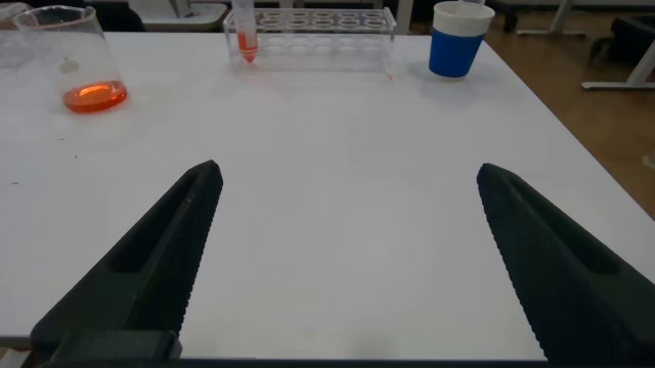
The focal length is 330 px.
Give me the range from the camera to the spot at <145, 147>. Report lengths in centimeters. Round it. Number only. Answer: 37
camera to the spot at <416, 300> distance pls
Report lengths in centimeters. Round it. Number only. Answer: 24
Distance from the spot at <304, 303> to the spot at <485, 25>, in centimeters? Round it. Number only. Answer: 42
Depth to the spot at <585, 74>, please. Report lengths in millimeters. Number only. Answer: 2170
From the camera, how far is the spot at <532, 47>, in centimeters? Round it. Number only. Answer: 250
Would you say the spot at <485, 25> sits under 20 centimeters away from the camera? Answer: No.
